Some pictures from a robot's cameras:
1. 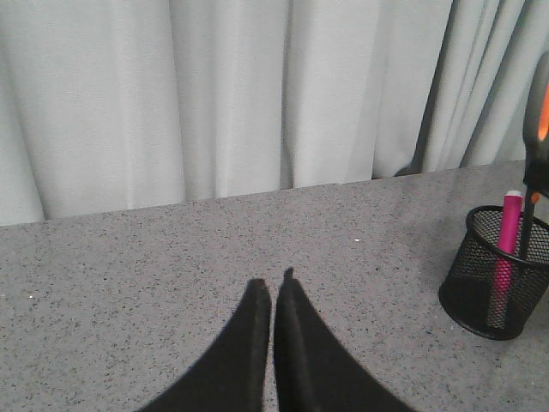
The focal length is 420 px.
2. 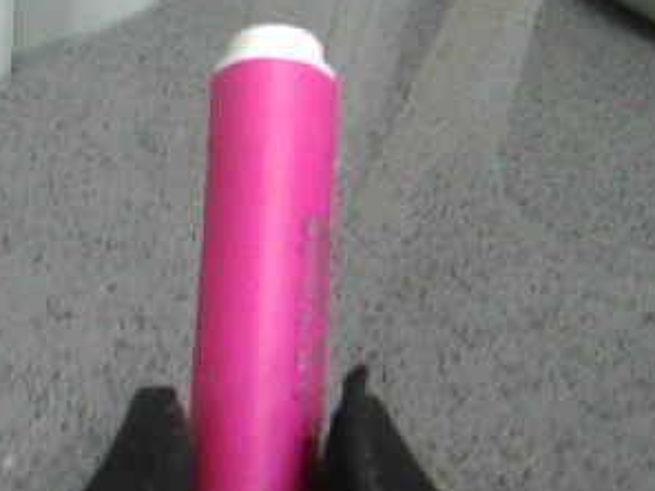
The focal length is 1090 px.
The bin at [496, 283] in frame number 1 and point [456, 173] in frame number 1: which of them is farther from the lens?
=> point [456, 173] in frame number 1
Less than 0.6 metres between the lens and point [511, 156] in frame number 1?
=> No
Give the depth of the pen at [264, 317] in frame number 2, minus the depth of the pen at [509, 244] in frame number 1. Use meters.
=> -0.24
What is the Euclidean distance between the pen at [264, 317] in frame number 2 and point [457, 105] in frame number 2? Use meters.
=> 0.39
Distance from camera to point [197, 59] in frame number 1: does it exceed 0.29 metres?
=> Yes
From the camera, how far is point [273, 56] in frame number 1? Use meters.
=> 0.49
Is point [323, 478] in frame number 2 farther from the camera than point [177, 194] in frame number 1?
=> No
